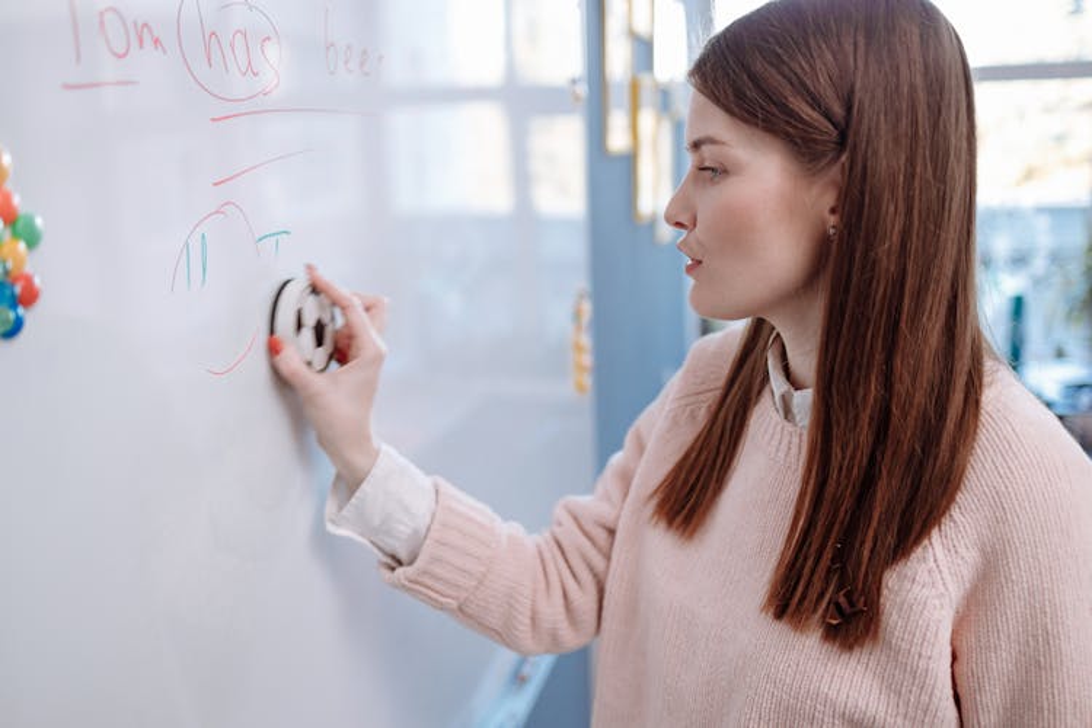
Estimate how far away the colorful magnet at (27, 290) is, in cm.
52.1
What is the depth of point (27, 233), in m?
0.519
